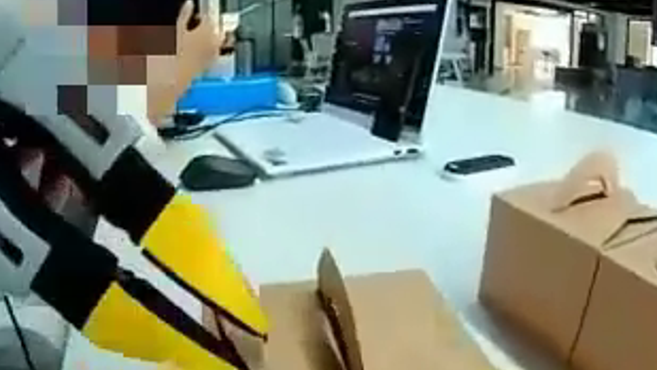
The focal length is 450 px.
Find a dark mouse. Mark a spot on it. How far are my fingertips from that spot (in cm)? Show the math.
Where the fingertips would meet: pixel (371, 357), depth ≈ 12.8 cm
Dark mouse: pixel (207, 171), depth ≈ 54.6 cm
Forward = object depth - fingertip depth = 54.6 - 12.8 = 41.8 cm
Right of the fingertips ≈ -17.0 cm
Down from the fingertips ≈ -5.8 cm
Distance = √(forward² + right² + down²) = √(41.8² + (-17.0)² + (-5.8)²) = 45.5 cm
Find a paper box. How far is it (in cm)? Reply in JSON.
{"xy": [551, 228], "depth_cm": 23.7}
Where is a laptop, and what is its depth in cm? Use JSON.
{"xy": [381, 83], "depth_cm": 75.2}
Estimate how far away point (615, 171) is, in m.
0.263
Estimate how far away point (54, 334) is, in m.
0.383
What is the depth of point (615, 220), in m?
0.229
